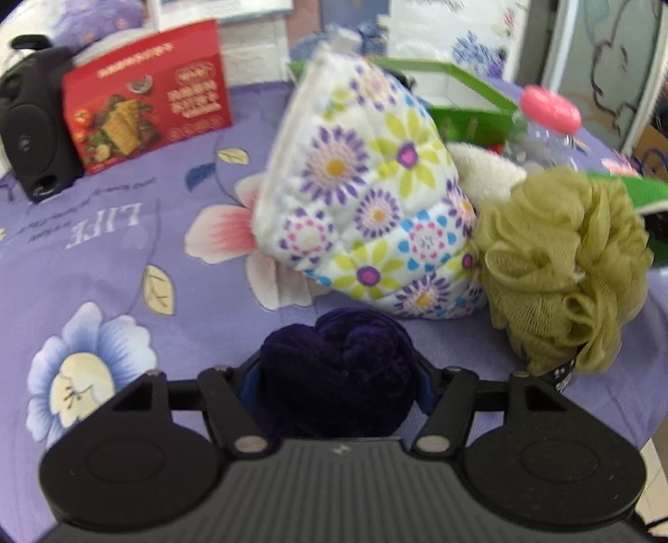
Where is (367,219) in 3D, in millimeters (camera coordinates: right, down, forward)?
(11, -27, 141)

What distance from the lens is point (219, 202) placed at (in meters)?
0.26

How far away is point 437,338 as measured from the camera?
18.5 centimetres

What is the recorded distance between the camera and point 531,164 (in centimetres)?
24.4

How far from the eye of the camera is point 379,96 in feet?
0.41

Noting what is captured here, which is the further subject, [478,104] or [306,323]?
[478,104]

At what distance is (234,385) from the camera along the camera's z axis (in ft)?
0.33

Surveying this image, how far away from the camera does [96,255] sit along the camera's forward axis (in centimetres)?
21.9

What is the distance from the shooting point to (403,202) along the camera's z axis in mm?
144

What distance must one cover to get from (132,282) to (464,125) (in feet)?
1.16

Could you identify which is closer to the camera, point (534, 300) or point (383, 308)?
point (534, 300)

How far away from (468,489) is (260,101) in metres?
0.50

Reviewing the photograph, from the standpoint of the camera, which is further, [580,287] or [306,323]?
[306,323]

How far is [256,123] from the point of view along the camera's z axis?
1.213ft

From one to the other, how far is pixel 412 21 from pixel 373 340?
570 millimetres

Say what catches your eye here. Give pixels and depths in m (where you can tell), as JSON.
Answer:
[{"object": "black speaker", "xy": [34, 133]}, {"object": "purple flowered tablecloth", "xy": [125, 259], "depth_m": 0.217}]

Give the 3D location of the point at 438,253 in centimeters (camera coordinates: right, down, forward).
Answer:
(4.9, -1.2, 15.5)

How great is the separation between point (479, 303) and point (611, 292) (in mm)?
87
